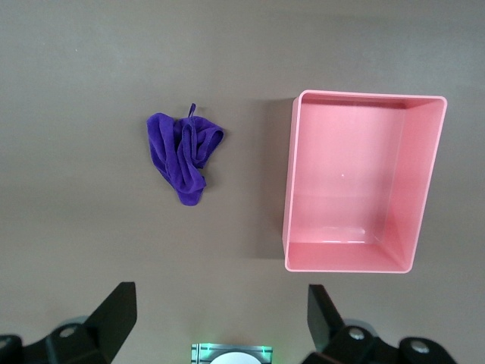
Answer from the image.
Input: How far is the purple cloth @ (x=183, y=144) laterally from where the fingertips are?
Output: left: 9.7 centimeters
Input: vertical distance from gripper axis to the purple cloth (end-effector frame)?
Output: up: 8.6 centimeters
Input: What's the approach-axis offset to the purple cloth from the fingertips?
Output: 38.2 centimeters
